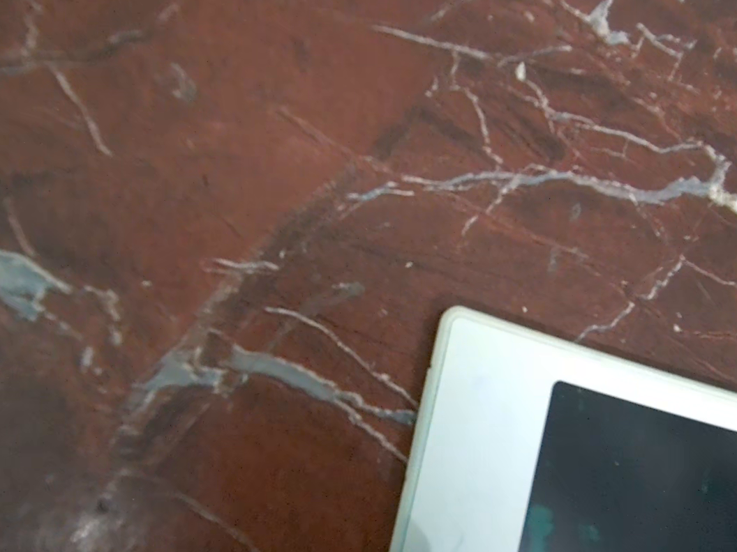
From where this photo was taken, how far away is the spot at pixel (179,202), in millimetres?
The spot at pixel (179,202) sits about 93 millimetres away.
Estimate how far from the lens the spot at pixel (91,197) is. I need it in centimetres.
I'd say 9.1 centimetres.
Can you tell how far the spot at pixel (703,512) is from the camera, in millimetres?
Around 101 millimetres.
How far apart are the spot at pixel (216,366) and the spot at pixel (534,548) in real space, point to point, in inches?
3.0 inches or so.
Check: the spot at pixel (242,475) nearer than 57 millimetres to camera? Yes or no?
no
